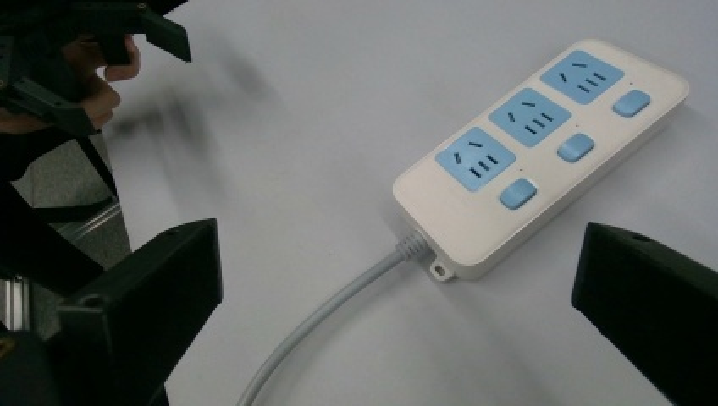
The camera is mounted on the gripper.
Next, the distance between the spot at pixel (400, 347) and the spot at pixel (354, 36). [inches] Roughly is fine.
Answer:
About 11 inches
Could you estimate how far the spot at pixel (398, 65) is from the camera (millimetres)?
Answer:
About 308 millimetres
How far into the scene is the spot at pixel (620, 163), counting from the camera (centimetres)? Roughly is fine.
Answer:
About 22 centimetres
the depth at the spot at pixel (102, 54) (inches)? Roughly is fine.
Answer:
About 12 inches
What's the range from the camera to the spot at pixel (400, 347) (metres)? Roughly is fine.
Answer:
About 0.20 metres
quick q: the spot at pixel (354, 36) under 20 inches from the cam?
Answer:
Yes
